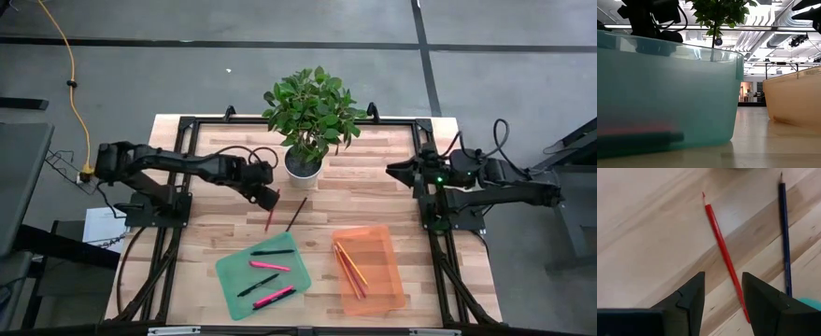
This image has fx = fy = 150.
Of the spot at [748, 274] and the red pencil at [725, 254], which one is farther from the camera?
Options: the spot at [748, 274] | the red pencil at [725, 254]
the red pencil at [725, 254]
Compute the depth of the spot at [708, 268] in camera coordinates.
Options: 35.6 centimeters | 18.3 centimeters
18.3 centimeters
Is the spot at [649, 206] more remote from the camera than the spot at [725, 316]?
Options: Yes | No
No
